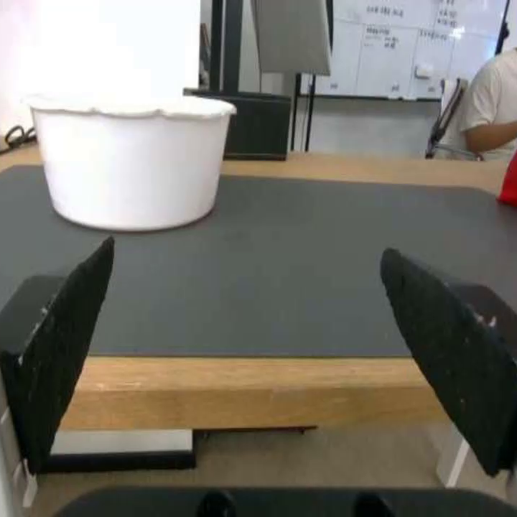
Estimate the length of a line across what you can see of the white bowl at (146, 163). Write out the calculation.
True size: about 18.4 cm
Edges: (44, 163), (220, 164)
Size in the image = sqrt((220 - 44)^2 + (164 - 163)^2) = 176 px
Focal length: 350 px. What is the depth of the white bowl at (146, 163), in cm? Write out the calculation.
Depth = focal length * true size / size in the image = 350 * 18.4 / 176 = 36.6 cm
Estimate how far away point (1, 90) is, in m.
0.750
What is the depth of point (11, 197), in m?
0.430
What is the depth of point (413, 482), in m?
1.137
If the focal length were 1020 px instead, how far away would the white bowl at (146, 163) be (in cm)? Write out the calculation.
Depth = focal length * true size / size in the image = 1020 * 18.4 / 176 = 106.6 cm
